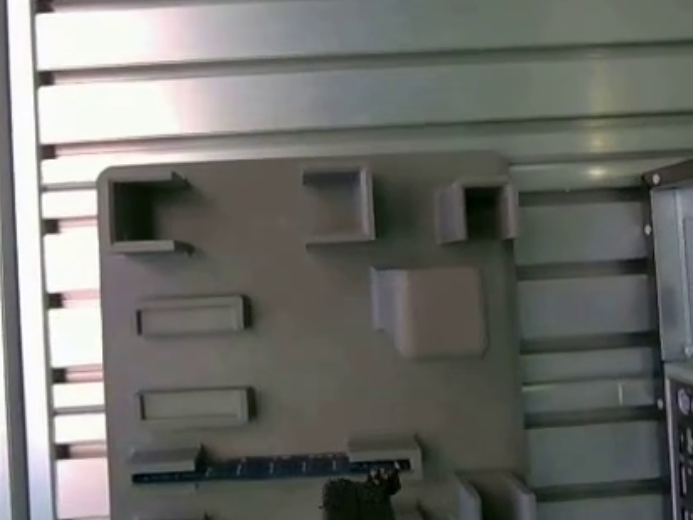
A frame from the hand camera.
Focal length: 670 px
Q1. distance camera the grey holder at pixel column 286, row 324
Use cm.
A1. approx. 34.6 cm

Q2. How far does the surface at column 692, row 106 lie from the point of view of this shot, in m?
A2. approx. 0.369 m

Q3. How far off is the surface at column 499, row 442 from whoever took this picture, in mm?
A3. approx. 354 mm

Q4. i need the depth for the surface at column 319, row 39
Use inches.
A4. approx. 14.0 in

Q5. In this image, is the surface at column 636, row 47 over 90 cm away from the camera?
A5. nope

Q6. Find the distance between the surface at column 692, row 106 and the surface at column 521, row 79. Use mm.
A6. approx. 96 mm

